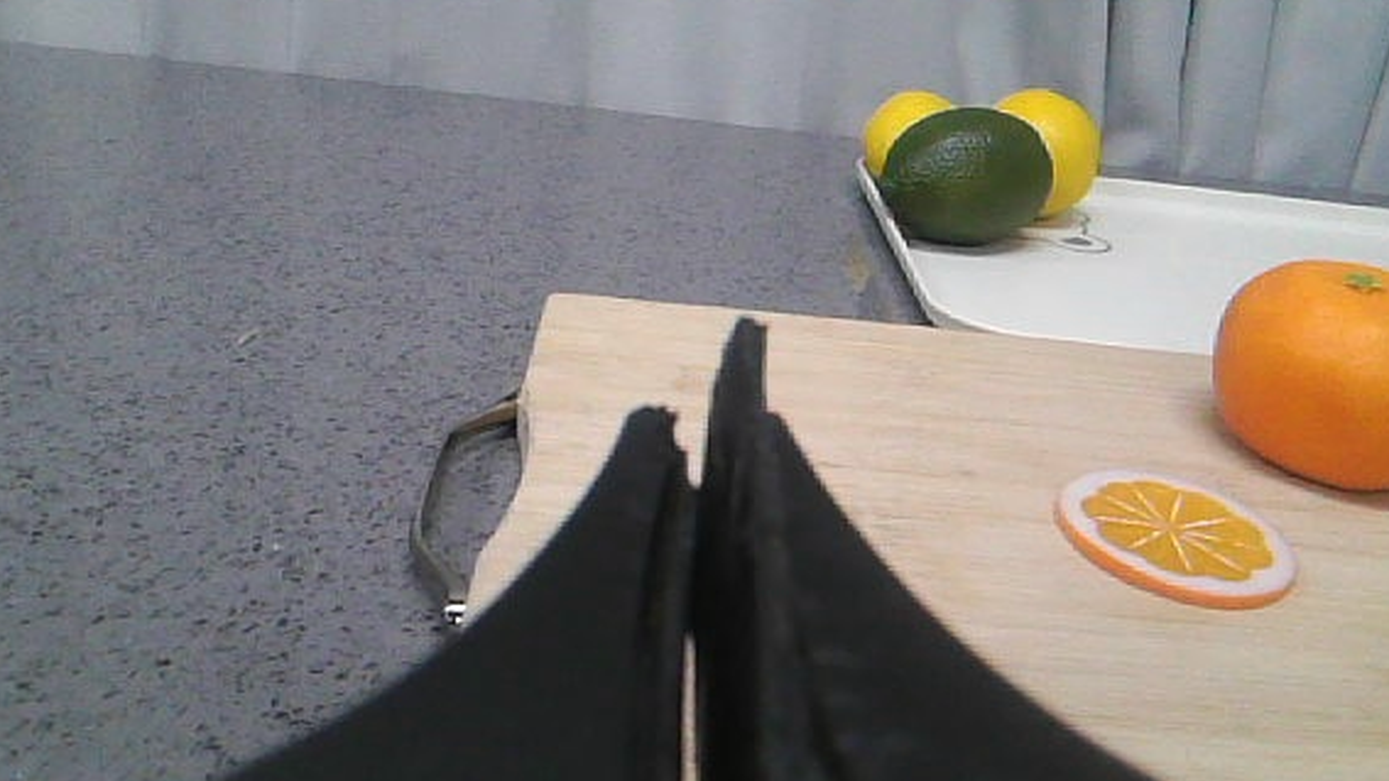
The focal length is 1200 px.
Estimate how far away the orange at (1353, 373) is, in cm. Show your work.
True size ≈ 6.6 cm
Opposite edges: (1326, 484), (1380, 270)
Size in the image = √((1380 − 1326)² + (484 − 270)²) = 221 px
Depth = focal length × true size / size in the image = 1200 × 6.6 / 221 = 35.8 cm
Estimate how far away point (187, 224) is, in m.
0.49
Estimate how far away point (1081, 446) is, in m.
0.35
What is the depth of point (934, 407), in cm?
36.9
